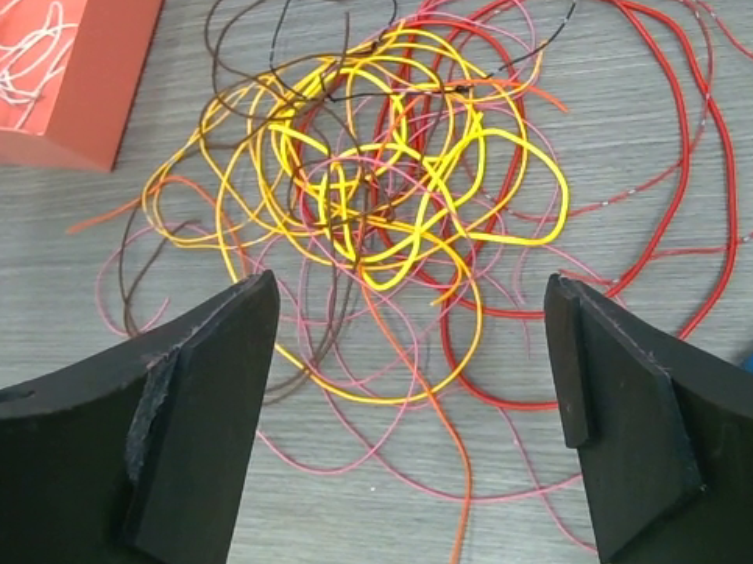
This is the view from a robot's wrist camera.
Estimate the left/right move needed to align the gripper with the coral plastic box @ (72,128). -> 21.3cm left.
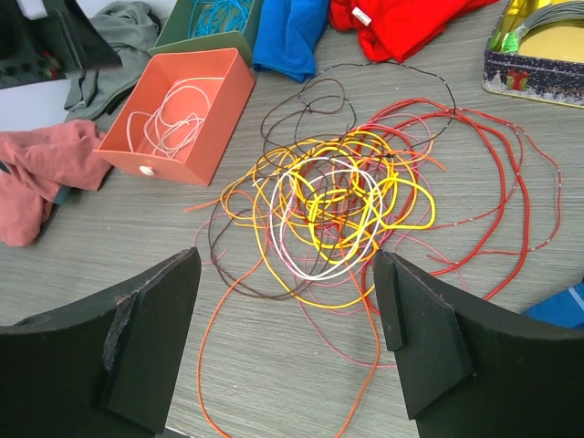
Estimate the left/right move needed to align the gripper with the coral plastic box @ (193,166). -> 12.7cm left.
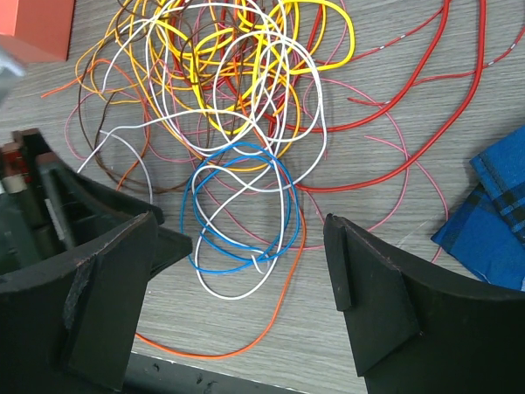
Estimate the left/right move needed to align the gripper with the coral plastic box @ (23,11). -> 20.7cm left.
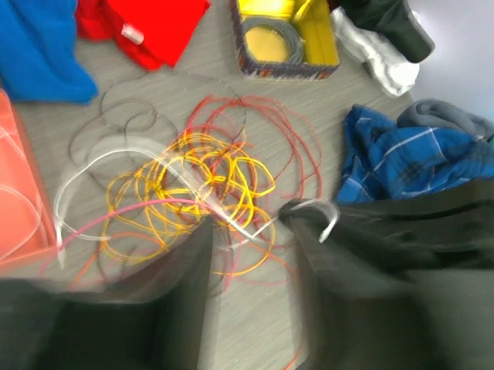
Estimate the left/right move needed to align the gripper with the coral plastic box @ (21,235). -> 28.2cm left.
